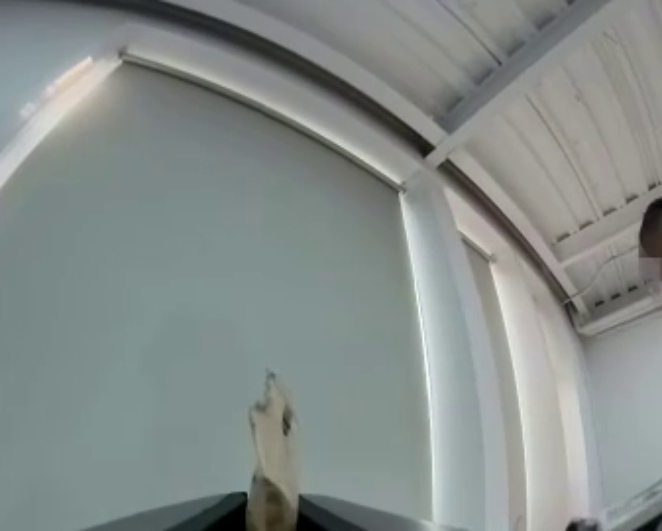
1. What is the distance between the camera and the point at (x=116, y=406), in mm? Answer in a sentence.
From where the picture was taken, the point at (x=116, y=406) is about 441mm away.
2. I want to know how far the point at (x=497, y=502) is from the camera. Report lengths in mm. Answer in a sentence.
From the viewpoint of this photo, the point at (x=497, y=502) is 817mm away.
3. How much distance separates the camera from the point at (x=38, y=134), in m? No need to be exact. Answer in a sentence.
The depth of the point at (x=38, y=134) is 0.63m.
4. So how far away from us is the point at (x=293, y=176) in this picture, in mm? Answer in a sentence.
Along the camera's viewing axis, the point at (x=293, y=176) is 1210mm out.
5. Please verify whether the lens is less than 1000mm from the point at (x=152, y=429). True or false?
True
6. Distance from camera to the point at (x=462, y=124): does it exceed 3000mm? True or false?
False
